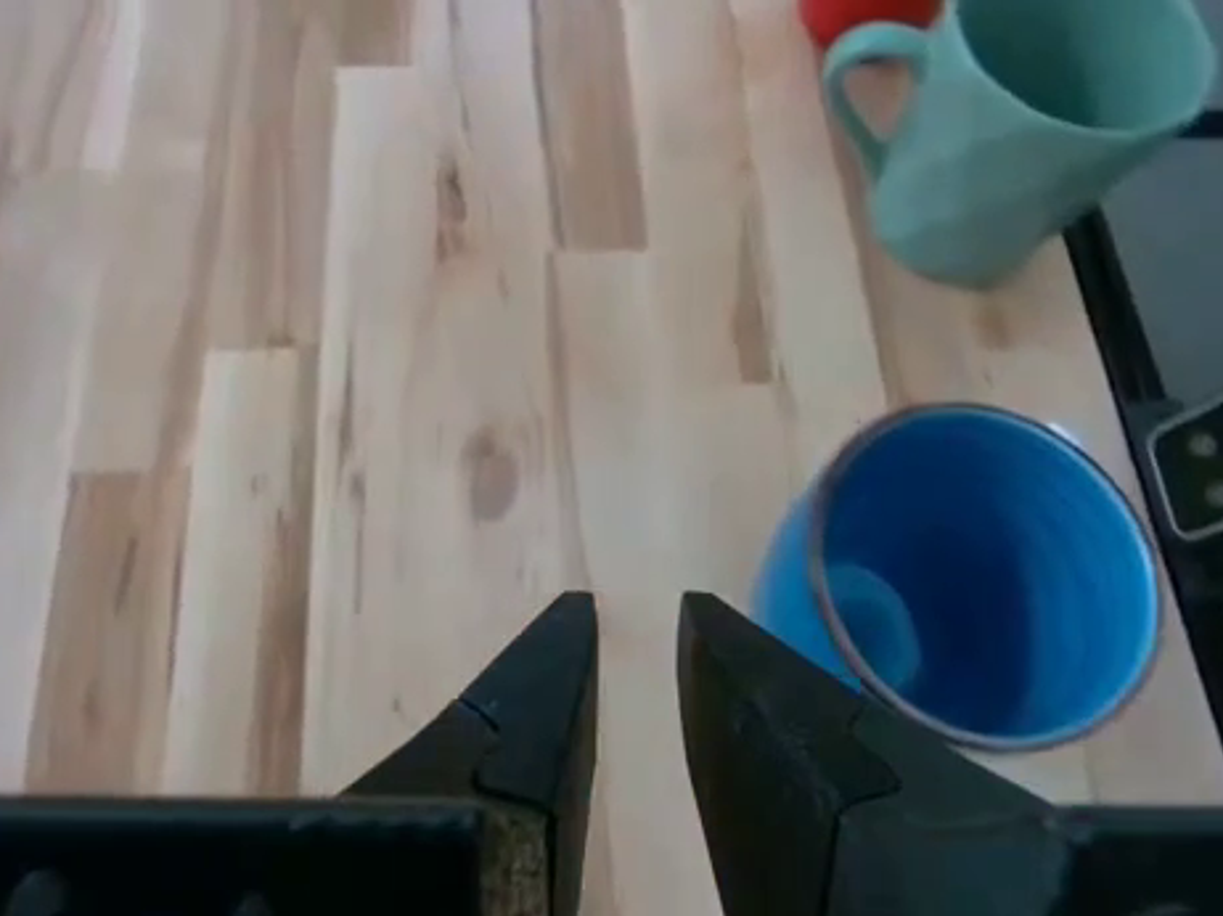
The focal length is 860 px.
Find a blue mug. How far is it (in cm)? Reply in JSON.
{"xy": [991, 573], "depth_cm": 26.2}
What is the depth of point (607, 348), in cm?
34.0
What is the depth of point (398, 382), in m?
0.329
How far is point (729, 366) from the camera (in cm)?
34.0
